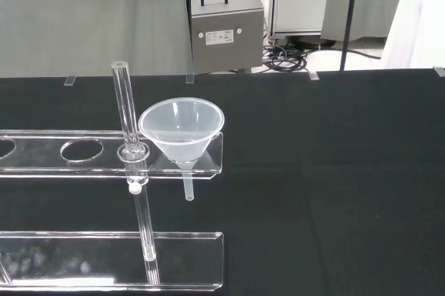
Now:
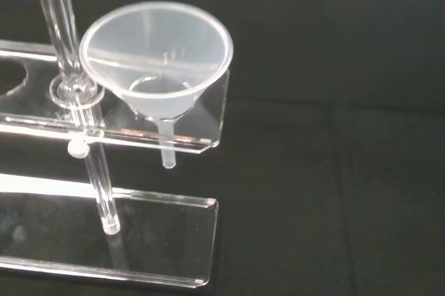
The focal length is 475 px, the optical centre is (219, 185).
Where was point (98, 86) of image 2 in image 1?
[146, 148]
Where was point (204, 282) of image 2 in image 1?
[219, 285]
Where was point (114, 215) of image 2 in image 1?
[152, 246]
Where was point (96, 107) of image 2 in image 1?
[144, 161]
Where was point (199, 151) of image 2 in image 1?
[209, 178]
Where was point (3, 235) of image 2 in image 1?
[73, 269]
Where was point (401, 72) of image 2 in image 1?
[347, 139]
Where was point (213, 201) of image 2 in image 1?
[220, 233]
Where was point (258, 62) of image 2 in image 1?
[242, 142]
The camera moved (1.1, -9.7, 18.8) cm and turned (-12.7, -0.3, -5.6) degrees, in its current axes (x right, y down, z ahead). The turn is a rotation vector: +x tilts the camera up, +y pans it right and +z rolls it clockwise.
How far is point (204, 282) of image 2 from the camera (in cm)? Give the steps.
Match in image 1: (219, 285)
Lens distortion: small
With the camera's turn undone = (219, 285) rotated by (12.7, 0.3, 5.6) degrees = (217, 178)
Disparity in y = 178 − 282 = -104 px
Pixels from centre = 178 − 185 = -7 px
Depth = (focal length × move down − pixels from centre × move ahead) ÷ disparity = (475 × (-9.7) − (-7) × 18.8) ÷ (-104) = (-4607.5 − (-131.6)) ÷ (-104) = -4475.9 ÷ (-104) = 43.0 cm
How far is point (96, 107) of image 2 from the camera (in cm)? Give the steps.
Match in image 1: (144, 161)
Lens distortion: small
With the camera's turn undone = (144, 161) rotated by (12.7, 0.3, 5.6) degrees = (152, 45)
Disparity in y = 45 − 107 = -62 px
Pixels from centre = 45 − 185 = -140 px
Depth = (focal length × move down − pixels from centre × move ahead) ÷ disparity = (475 × (-9.7) − (-140) × 18.8) ÷ (-62) = (-4607.5 − (-2632)) ÷ (-62) = -1975.5 ÷ (-62) = 31.9 cm
